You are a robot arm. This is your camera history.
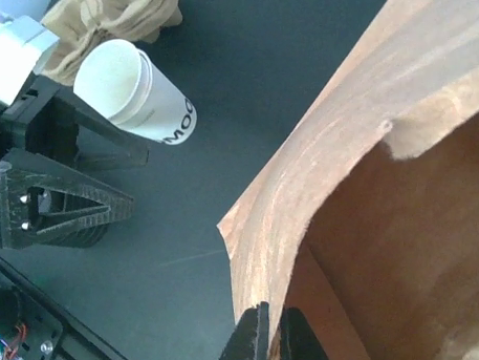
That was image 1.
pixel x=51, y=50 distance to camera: 0.257 m.
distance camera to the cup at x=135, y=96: 0.409 m.
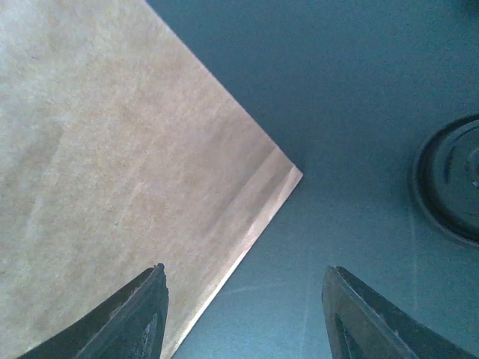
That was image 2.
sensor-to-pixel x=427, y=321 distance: 0.190 m.
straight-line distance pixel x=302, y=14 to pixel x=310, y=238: 0.209 m.
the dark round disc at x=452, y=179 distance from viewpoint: 0.176 m.
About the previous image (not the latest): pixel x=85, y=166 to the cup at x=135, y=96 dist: 0.102 m.
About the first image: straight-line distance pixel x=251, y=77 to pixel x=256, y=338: 0.451 m.
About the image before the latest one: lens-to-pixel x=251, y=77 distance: 0.500 m.
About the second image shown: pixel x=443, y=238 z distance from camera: 0.196 m.
